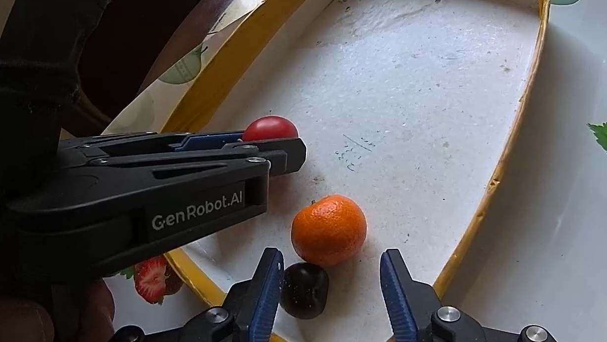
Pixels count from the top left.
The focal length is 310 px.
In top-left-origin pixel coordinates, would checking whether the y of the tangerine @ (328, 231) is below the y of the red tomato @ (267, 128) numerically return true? no
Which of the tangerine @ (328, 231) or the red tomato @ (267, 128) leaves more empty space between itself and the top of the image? the tangerine
